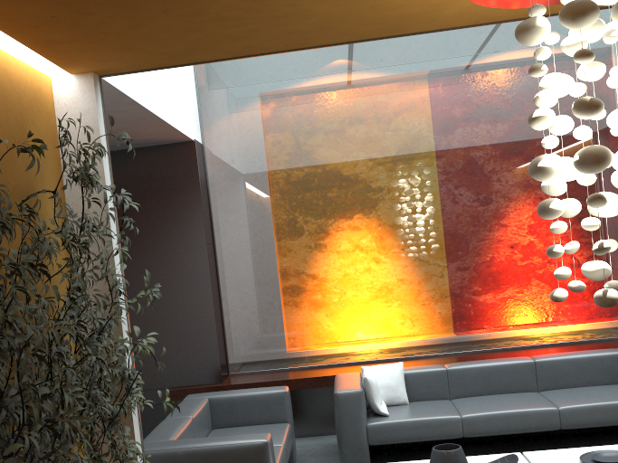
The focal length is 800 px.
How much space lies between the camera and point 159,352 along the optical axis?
7812mm

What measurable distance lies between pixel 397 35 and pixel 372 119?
11.7ft

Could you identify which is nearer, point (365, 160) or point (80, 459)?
point (80, 459)

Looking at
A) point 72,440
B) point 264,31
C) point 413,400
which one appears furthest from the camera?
point 413,400

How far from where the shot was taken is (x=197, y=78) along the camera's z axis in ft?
27.3

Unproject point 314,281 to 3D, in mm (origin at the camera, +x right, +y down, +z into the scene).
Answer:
(54, 516, 8234)

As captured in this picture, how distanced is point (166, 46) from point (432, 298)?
184 inches

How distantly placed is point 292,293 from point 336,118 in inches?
72.4

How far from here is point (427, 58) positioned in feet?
27.0

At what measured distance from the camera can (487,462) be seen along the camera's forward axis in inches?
230

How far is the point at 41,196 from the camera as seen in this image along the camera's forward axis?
4.25 metres

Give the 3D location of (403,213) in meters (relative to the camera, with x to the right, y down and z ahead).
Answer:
(0.95, -0.17, 8.21)

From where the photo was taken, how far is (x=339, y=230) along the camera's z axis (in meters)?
8.24

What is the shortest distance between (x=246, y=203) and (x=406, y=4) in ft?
14.5

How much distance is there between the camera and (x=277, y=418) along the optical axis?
6.76 m

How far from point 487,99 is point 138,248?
376 cm

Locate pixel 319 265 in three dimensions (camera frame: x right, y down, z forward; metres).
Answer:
(0.11, 0.35, 8.23)

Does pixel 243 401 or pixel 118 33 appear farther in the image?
pixel 243 401

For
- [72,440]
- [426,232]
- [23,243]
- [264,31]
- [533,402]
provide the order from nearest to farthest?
[72,440]
[23,243]
[264,31]
[533,402]
[426,232]

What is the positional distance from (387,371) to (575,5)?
13.9 feet

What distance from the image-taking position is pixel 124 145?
299 inches

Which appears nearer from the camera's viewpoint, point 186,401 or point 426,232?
point 186,401

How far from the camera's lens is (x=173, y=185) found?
25.7 feet
